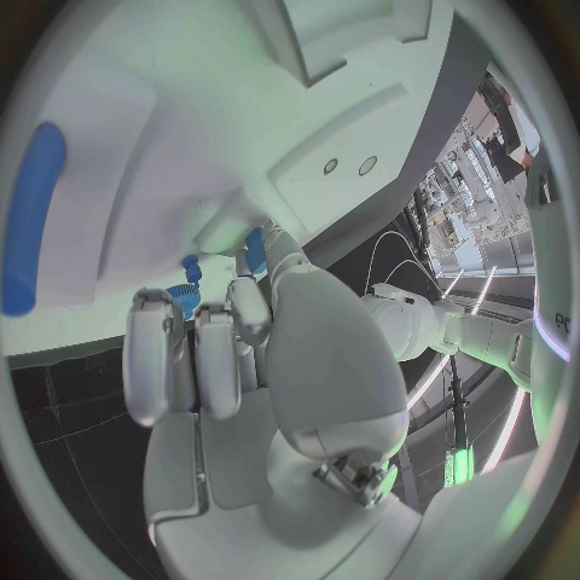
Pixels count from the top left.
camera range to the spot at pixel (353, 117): 7.7 cm
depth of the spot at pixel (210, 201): 8.9 cm
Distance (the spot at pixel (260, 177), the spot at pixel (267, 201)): 2.3 cm
